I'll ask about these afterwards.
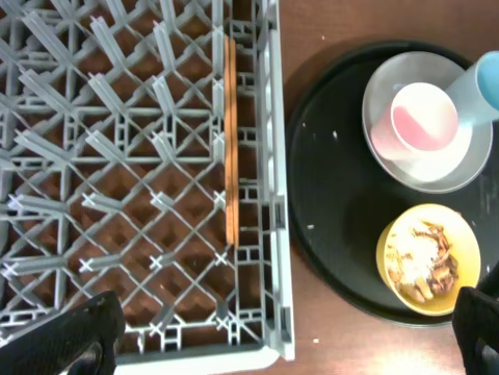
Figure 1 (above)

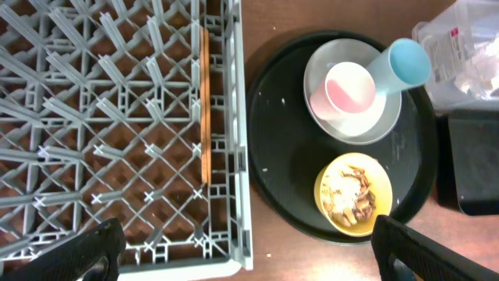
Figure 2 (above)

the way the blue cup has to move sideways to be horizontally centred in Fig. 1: left.
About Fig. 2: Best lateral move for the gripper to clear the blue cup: left.
